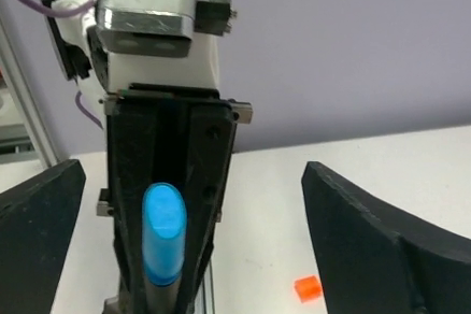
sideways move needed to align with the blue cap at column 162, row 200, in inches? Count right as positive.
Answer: -0.4
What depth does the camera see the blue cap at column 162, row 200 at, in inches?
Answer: 6.5
